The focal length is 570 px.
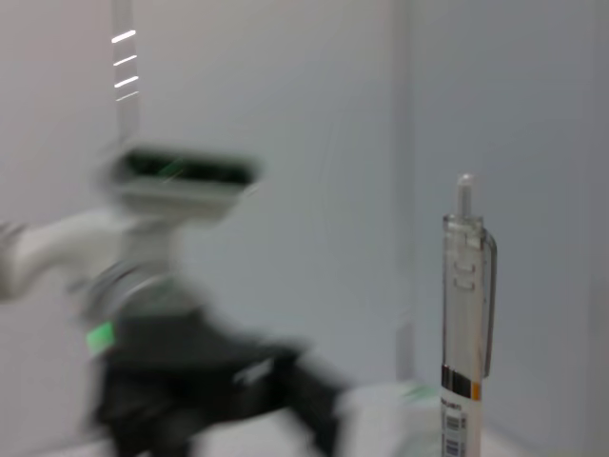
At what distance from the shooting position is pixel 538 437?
0.674 m

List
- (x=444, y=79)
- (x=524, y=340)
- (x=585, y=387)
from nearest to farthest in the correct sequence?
(x=585, y=387)
(x=524, y=340)
(x=444, y=79)

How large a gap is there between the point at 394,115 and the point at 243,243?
0.302 meters

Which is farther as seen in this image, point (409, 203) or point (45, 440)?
point (409, 203)

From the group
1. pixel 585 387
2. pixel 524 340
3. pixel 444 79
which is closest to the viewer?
pixel 585 387

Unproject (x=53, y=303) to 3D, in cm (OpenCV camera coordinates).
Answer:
(-34.5, 9.8, 78.1)

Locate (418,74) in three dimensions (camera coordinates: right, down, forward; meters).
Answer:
(0.165, -0.239, 0.890)

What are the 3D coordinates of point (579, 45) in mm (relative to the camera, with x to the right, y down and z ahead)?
(268, -184, 580)

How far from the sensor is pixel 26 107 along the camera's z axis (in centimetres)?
74.6

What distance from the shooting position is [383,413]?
77.7 cm

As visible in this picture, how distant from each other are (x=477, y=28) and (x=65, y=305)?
0.655 metres

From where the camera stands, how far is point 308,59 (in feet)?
2.747

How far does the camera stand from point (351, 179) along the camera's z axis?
2.874ft

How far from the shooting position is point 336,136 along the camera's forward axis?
86.2 cm

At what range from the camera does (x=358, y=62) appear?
33.68 inches

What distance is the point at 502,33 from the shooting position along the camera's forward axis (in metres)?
0.694

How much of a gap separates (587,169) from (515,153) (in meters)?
0.116

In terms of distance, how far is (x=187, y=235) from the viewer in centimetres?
82.3

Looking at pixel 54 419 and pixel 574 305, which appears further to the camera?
pixel 54 419

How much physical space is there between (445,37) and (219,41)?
0.317 m

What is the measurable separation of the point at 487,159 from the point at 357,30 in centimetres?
27.9

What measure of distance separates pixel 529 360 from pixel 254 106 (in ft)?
1.621

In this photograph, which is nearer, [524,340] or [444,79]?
[524,340]
